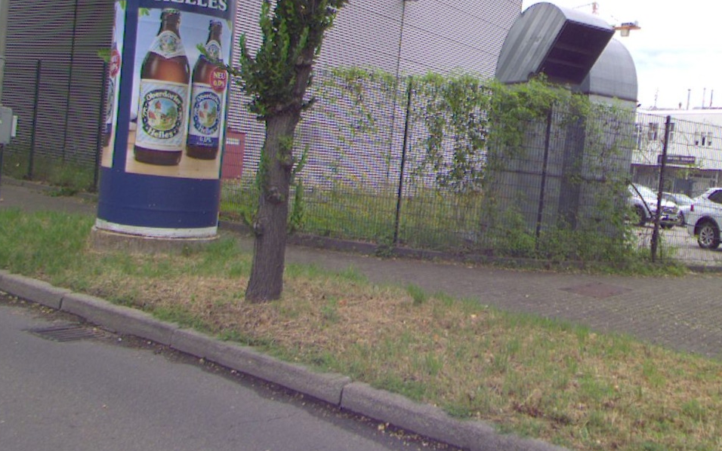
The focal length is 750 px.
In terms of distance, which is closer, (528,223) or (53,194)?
(528,223)

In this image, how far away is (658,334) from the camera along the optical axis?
760 cm

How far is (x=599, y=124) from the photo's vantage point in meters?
11.3

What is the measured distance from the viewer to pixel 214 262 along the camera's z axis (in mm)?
8867

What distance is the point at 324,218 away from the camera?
1350 centimetres

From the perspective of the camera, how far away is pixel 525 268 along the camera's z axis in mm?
11366

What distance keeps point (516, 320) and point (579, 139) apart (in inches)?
226

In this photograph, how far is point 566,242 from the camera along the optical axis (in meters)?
11.8

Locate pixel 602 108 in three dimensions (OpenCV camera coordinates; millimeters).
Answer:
(3998, -1868, 11868)

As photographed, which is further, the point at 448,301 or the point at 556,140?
the point at 556,140

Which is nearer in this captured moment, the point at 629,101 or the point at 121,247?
the point at 121,247

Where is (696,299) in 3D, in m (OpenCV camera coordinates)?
(4.79, 1.05, 10.07)

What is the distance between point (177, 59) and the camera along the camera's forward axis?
902cm

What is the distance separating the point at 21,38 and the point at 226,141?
670 inches

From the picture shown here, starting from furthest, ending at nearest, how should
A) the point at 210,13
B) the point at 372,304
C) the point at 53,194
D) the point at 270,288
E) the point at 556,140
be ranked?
1. the point at 53,194
2. the point at 556,140
3. the point at 210,13
4. the point at 372,304
5. the point at 270,288

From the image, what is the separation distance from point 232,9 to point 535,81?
475 centimetres

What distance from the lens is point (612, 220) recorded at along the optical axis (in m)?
12.1

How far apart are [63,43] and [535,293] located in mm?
17690

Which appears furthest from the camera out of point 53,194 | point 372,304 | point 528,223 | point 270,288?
point 53,194

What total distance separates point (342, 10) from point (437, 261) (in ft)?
16.7

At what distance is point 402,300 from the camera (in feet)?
25.1

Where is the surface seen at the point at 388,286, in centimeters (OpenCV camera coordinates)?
(31, 63, 821)

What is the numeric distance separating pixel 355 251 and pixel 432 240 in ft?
4.28
